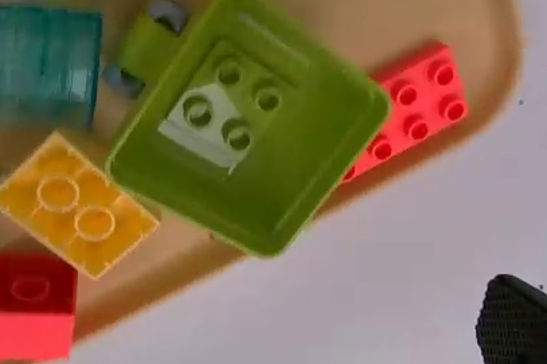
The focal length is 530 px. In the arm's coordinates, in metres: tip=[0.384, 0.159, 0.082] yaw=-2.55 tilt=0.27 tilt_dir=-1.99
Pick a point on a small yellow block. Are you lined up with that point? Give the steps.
Small yellow block: at (58, 194)
Where the gripper would land: (178, 160)
Error right in the picture ≈ -0.037 m
Error up in the picture ≈ -0.015 m
Picture right, in the arm's axes = (cos(yaw), sin(yaw)) = (cos(-2.55), sin(-2.55)) = (-0.830, -0.558)
Picture up, in the arm's axes = (-sin(yaw), cos(yaw)) = (0.558, -0.830)
Move = error right × picture right + error up × picture up = -0.037 × (-0.830, -0.558) + (-0.015) × (0.558, -0.830) = (0.022, 0.033) m
New position = tip + move = (0.384, 0.159) + (0.022, 0.033) = (0.406, 0.192) m
Distance to move = √(0.022² + 0.033²) = 0.040 m
Lined up (within 0.02 m)? 0.040 ≥ 0.02, so no
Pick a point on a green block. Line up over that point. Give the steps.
Green block: at (254, 120)
Where the gripper would land: (178, 160)
Error right in the picture ≈ 0.024 m
Error up in the picture ≈ 0.011 m
Picture right, in the arm's axes = (cos(yaw), sin(yaw)) = (cos(-2.55), sin(-2.55)) = (-0.830, -0.558)
Picture up, in the arm's axes = (-sin(yaw), cos(yaw)) = (0.558, -0.830)
Move = error right × picture right + error up × picture up = 0.024 × (-0.830, -0.558) + 0.011 × (0.558, -0.830) = (-0.014, -0.023) m
New position = tip + move = (0.384, 0.159) + (-0.014, -0.023) = (0.370, 0.136) m
Distance to move = √((-0.014)² + (-0.023)²) = 0.027 m
Lined up already (within 0.02 m)? 0.027 ≥ 0.02, so no
